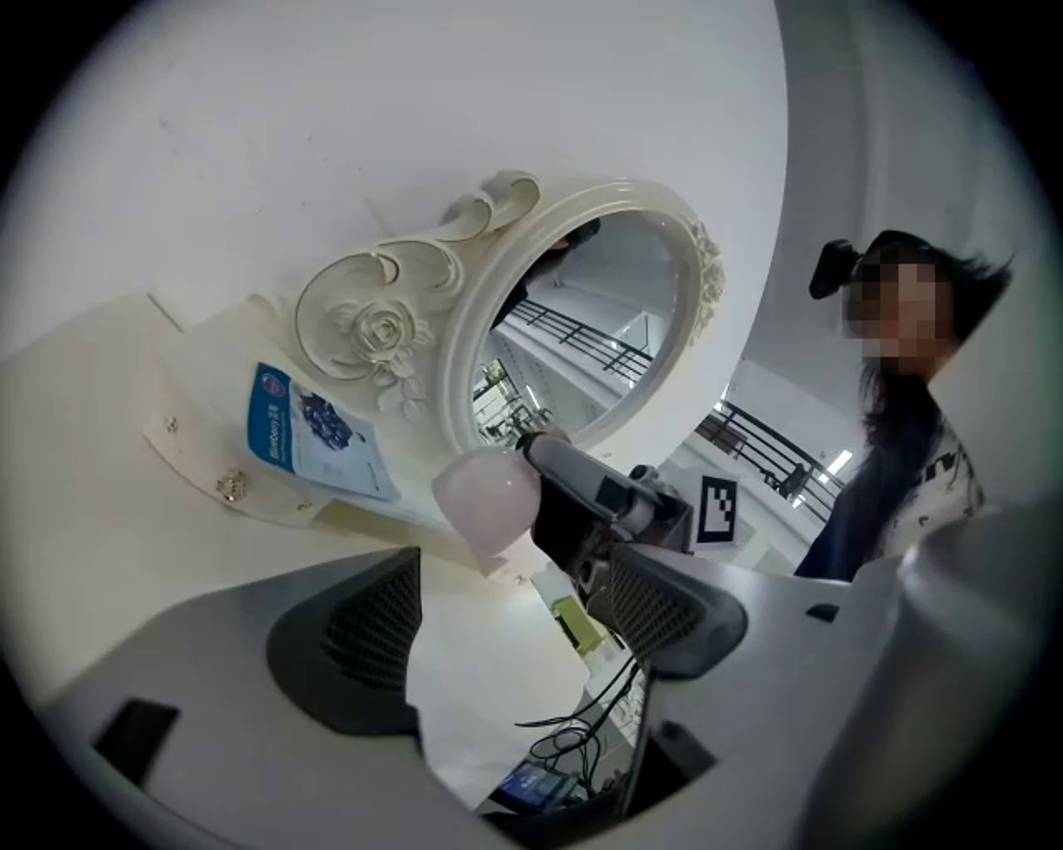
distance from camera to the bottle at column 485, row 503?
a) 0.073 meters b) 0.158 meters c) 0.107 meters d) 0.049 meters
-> b) 0.158 meters
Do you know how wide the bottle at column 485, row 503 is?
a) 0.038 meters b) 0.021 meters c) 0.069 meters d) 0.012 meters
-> c) 0.069 meters
